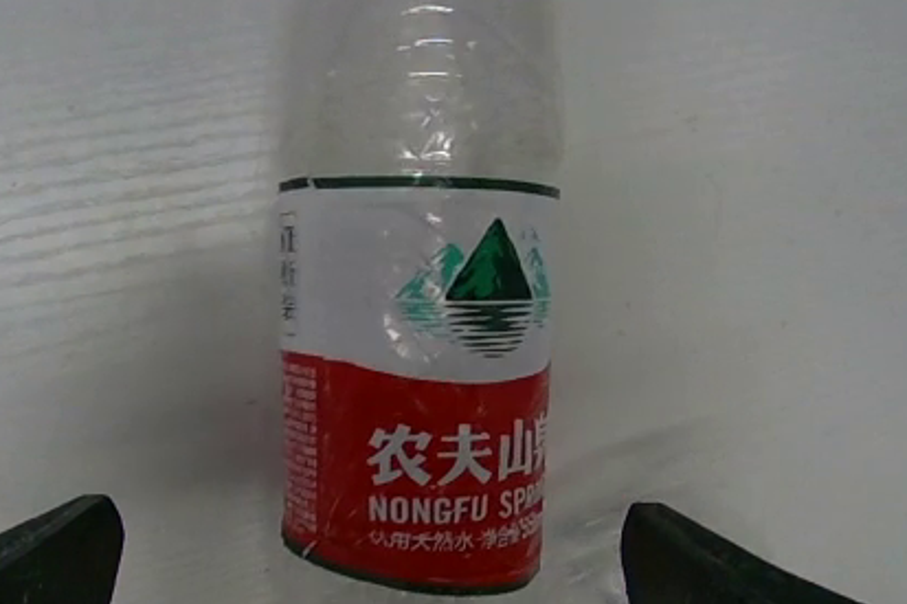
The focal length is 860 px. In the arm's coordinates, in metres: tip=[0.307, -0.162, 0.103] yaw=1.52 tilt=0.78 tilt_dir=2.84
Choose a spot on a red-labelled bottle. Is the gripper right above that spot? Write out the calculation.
Red-labelled bottle: at (416, 429)
Going straight down, the gripper lands at: (341, 484)
Error right in the picture: about 0.013 m
Error up in the picture: about 0.012 m
Picture right, in the arm's axes = (cos(yaw), sin(yaw)) = (cos(1.52), sin(1.52)) = (0.051, 0.999)
Picture up, in the arm's axes = (-sin(yaw), cos(yaw)) = (-0.999, 0.051)
Move = error right * picture right + error up * picture up = 0.013 * (0.051, 0.999) + 0.012 * (-0.999, 0.051) = (-0.011, 0.014) m
Target = tip + move = (0.307, -0.162) + (-0.011, 0.014) = (0.296, -0.148) m
Distance to move = sqrt((-0.011)^2 + 0.014^2) = 0.018 m
Lined up (within 0.02 m)? 0.018 < 0.02, so yes
